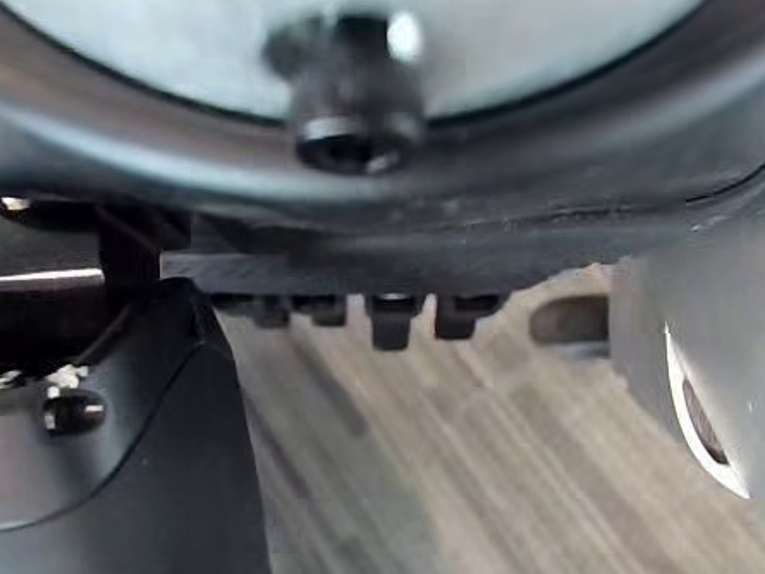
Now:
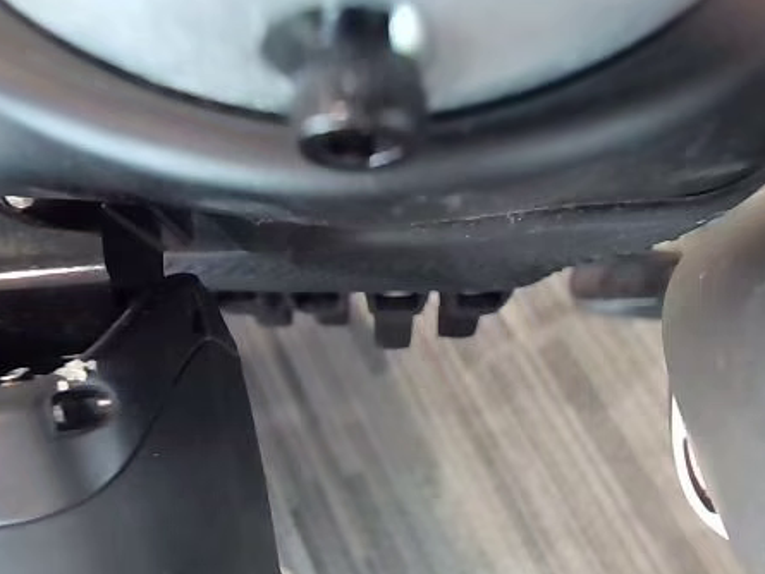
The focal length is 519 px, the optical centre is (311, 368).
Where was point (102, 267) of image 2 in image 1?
on the gripper
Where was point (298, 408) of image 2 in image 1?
[289, 476]
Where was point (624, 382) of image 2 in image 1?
[595, 420]
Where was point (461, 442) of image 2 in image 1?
[449, 494]
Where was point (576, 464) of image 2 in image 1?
[560, 504]
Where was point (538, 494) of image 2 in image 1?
[529, 536]
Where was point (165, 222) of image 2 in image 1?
on the gripper
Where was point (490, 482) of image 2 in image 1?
[482, 529]
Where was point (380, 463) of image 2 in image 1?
[375, 522]
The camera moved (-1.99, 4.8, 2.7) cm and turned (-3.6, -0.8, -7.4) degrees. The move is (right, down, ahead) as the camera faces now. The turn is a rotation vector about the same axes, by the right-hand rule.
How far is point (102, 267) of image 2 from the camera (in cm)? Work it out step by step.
Match in image 1: it moves with the camera, so can't triangulate
Estimated depth ~ 5.7 cm
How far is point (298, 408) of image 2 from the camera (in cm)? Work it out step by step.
Match in image 1: (289, 476)
Lens distortion: small
Without the rotation = (289, 476) rotated by (3.6, 0.8, 7.4) degrees = (285, 439)
Disparity in y = 439 - 408 = 31 px
Pixels from centre = 439 - 368 = 71 px
Depth = (focal length * move down - pixels from centre * move ahead) / disparity = (519 * 4.8 - 71 * 2.7) / 31 = (2491.2 - 191.7) / 31 = 2299.5 / 31 = 74.2 cm
